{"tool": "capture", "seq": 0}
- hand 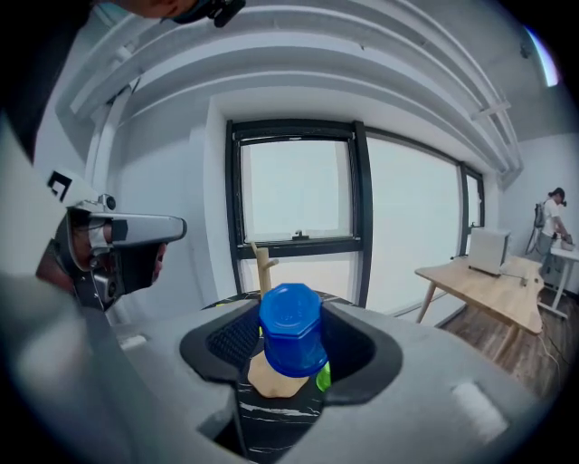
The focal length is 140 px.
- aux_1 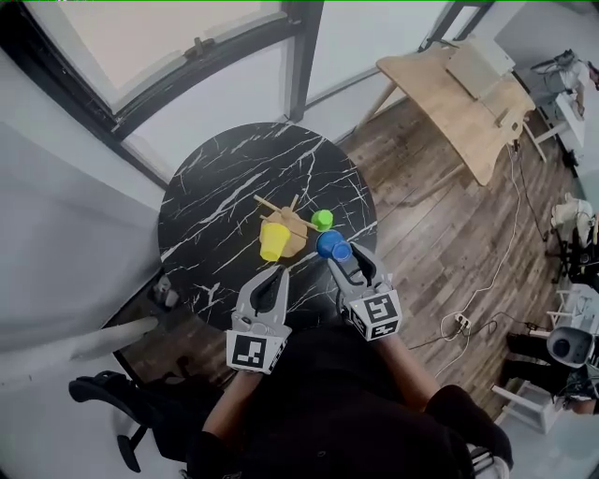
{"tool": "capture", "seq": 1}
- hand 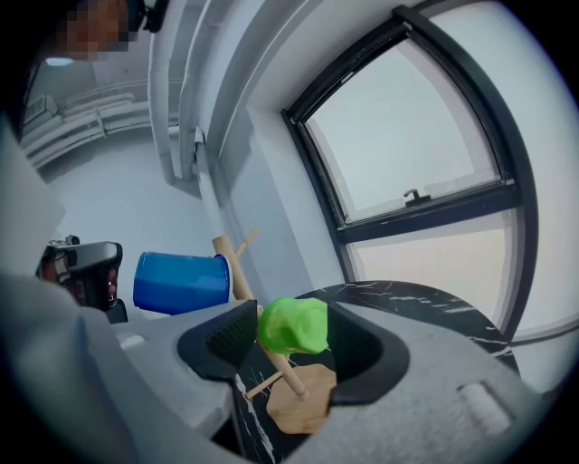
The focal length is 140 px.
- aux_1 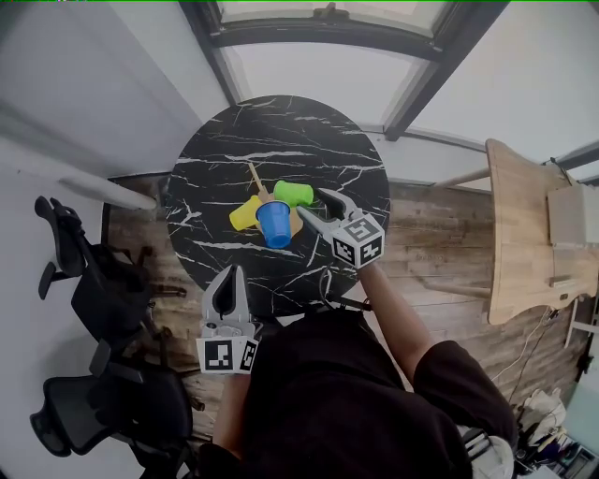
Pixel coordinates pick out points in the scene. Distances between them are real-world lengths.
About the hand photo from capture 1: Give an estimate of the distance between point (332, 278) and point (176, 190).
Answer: Approximately 174.2 cm
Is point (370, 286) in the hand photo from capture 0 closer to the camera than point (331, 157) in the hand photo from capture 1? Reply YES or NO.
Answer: NO
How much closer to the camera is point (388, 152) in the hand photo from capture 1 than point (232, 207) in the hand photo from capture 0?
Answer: 30.7 cm
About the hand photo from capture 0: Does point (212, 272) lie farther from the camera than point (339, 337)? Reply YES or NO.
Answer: YES
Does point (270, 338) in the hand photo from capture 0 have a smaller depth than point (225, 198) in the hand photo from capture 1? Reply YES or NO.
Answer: YES
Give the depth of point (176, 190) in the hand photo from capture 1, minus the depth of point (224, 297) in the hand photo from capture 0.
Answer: 55.0 cm
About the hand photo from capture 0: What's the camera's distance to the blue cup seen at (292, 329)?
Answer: Approximately 8.0 cm
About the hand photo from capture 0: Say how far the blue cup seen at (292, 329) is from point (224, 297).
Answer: Approximately 75.4 cm
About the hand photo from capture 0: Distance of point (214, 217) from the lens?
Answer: Approximately 64.8 cm
